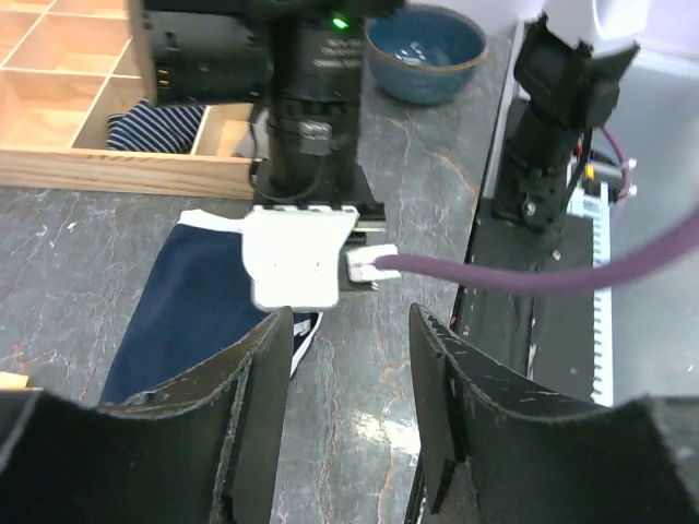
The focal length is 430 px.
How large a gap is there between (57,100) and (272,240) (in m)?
0.41

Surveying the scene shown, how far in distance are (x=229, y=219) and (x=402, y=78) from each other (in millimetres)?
249

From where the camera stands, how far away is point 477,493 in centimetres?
6.7

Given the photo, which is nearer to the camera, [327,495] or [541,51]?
[327,495]

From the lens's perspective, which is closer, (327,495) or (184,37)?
(184,37)

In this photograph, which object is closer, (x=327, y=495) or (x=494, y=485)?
(x=494, y=485)

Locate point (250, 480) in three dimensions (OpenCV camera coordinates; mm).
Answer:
(-22, 45, 88)

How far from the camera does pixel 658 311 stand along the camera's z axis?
37.4cm

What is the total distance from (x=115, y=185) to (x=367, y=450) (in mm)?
331

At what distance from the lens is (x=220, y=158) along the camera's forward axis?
1.236 feet

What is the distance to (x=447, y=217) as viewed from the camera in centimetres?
42.1

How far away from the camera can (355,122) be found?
24.8 cm

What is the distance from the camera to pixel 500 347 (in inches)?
13.74

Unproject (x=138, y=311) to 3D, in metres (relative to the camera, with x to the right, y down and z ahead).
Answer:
(-0.174, 0.038, 0.340)

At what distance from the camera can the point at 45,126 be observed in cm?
45.0

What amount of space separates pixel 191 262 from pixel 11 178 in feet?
0.69

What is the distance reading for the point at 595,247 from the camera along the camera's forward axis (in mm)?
407
